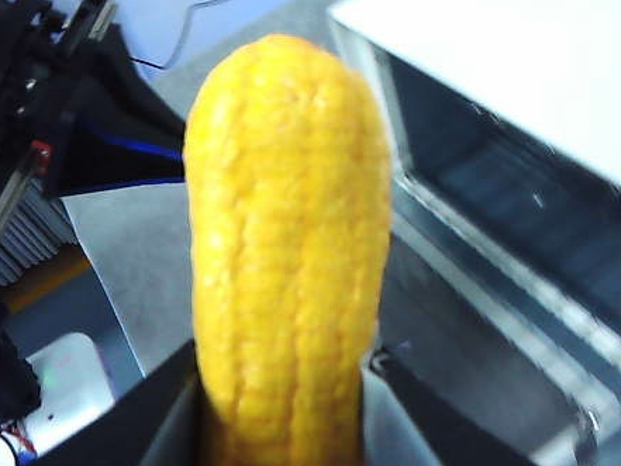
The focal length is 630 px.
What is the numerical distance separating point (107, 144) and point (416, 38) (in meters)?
0.217

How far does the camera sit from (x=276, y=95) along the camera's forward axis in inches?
4.07

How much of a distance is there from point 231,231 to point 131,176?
0.738 feet

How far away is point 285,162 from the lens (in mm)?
103

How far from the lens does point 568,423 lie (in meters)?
0.428

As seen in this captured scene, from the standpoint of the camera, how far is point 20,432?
573 mm

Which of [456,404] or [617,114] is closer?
[617,114]

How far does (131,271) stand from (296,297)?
0.565 m

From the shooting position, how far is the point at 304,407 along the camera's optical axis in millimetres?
106

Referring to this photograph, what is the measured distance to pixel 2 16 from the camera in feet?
0.903

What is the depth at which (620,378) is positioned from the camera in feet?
1.320

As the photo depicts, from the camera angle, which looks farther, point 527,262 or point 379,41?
point 527,262

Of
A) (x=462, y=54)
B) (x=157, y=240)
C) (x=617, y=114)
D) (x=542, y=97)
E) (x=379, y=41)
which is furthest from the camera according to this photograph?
(x=157, y=240)

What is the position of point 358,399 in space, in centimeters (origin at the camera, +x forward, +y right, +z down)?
(11.6, 0.9, 3.0)

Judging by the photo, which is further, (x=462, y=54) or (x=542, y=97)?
(x=462, y=54)

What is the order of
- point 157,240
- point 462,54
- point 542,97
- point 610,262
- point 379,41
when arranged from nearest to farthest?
point 542,97 → point 462,54 → point 379,41 → point 610,262 → point 157,240

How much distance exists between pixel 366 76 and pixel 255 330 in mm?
402

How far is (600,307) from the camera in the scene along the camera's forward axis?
1.513 feet

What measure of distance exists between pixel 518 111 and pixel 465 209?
21.3 cm

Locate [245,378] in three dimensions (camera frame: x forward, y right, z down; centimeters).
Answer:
(10.5, -1.1, 2.4)

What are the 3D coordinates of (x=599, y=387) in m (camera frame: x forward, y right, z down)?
(0.438, 0.194, 0.104)

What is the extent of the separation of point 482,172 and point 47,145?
390 millimetres

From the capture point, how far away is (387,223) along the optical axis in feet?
0.383
